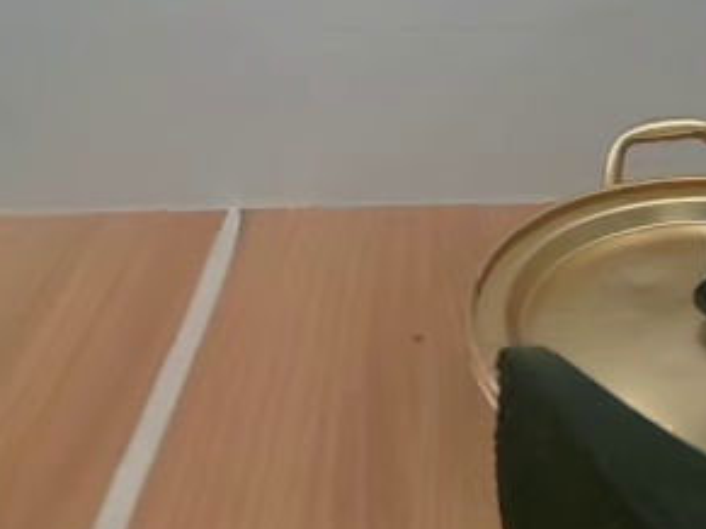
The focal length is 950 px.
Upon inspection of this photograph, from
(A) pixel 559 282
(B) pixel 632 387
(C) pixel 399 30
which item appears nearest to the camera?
(B) pixel 632 387

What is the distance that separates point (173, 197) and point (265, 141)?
2.60 inches

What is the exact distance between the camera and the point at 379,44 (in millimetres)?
465

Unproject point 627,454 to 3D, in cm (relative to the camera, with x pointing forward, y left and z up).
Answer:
(8.6, -2.4, -1.7)

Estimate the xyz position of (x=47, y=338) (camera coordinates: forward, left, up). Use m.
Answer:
(0.441, 0.142, -0.034)

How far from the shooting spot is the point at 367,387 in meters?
0.394

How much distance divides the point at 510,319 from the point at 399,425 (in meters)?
0.085

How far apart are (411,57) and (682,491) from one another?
0.408m

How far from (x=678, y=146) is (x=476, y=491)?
0.758ft

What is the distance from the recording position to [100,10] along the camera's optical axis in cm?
46.8

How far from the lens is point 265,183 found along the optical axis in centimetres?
51.7

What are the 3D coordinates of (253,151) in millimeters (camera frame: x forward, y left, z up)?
(507, 54, 62)

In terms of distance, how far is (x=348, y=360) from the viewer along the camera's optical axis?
41.1 cm

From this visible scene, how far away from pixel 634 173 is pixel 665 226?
14.8 centimetres

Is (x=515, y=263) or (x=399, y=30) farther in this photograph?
(x=399, y=30)

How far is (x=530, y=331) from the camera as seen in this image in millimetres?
308

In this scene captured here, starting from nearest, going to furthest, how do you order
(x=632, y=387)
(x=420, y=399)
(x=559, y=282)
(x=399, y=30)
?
(x=632, y=387), (x=559, y=282), (x=420, y=399), (x=399, y=30)

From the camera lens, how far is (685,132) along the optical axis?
0.368 m

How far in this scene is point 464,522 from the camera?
33.0 centimetres

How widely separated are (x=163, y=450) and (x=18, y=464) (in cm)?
5.7

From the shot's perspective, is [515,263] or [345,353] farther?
[345,353]

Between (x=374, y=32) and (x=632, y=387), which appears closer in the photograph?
(x=632, y=387)

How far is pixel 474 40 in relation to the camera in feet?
1.507
